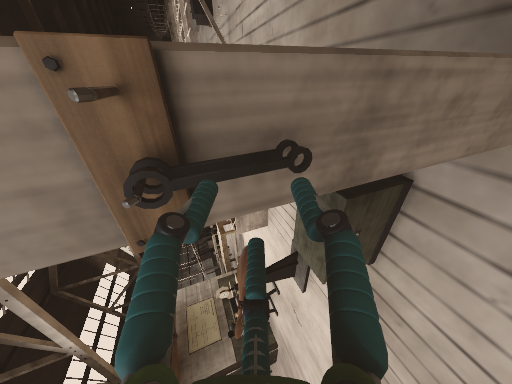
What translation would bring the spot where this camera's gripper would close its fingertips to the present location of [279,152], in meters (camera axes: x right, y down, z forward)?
(0.031, -0.068, 0.108)

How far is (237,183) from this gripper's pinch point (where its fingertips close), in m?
0.157

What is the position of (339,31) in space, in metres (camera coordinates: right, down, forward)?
(0.661, -1.270, 1.447)

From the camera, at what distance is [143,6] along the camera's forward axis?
15955 millimetres

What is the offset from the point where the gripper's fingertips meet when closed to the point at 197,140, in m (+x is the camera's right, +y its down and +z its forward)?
(-0.072, -0.081, 0.100)

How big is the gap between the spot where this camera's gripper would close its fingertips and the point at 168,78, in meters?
0.172

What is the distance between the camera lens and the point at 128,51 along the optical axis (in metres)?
0.158

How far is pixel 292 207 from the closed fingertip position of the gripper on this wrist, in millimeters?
2746

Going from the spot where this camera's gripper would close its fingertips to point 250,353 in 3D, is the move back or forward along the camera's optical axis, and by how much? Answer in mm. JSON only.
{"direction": "back", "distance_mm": 40}

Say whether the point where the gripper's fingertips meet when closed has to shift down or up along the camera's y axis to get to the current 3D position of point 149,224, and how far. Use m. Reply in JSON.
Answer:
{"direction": "down", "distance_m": 0.026}

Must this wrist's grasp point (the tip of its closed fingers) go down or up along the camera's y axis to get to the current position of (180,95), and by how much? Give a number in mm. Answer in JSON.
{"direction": "up", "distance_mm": 122}

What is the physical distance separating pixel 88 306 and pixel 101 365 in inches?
236.56

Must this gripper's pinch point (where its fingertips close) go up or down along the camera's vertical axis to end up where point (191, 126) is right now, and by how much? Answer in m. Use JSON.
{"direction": "up", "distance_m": 0.095}

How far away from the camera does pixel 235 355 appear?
17.588ft

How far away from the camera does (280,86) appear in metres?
0.235

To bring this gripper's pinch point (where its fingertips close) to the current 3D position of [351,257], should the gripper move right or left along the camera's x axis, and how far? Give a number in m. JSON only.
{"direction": "right", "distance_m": 0.035}

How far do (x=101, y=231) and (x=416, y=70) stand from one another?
0.536m

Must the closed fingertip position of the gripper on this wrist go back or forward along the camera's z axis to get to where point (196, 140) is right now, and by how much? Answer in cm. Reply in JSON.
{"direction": "forward", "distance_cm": 9.9}

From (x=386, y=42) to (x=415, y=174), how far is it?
0.858 metres

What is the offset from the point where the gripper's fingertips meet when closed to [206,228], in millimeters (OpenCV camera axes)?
(-5674, 4167, 20834)
